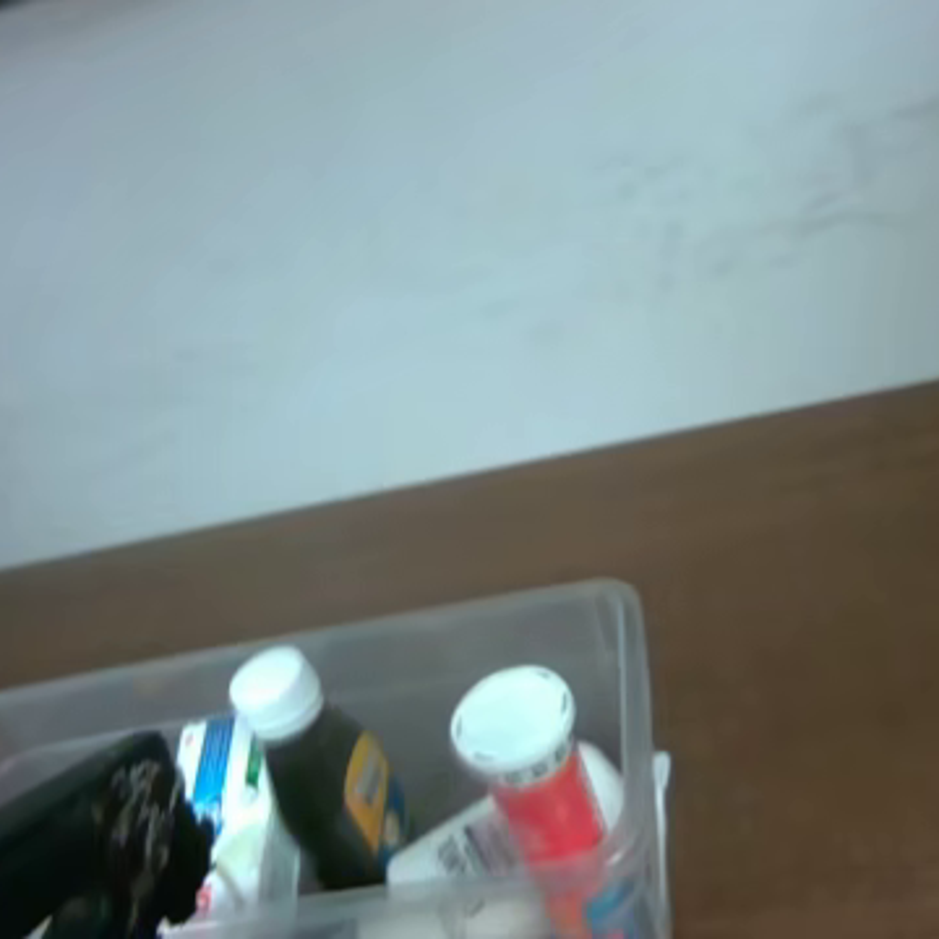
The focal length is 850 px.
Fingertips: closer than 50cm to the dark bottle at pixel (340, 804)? Yes.
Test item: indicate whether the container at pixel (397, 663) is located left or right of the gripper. Left.
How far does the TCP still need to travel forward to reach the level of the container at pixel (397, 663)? 22.1cm.
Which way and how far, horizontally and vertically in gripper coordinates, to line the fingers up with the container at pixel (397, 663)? Left: 8.1cm, then down: 15.5cm.
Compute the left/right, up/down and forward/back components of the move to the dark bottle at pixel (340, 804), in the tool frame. Left: 9.7cm, then down: 18.7cm, then forward: 17.4cm.
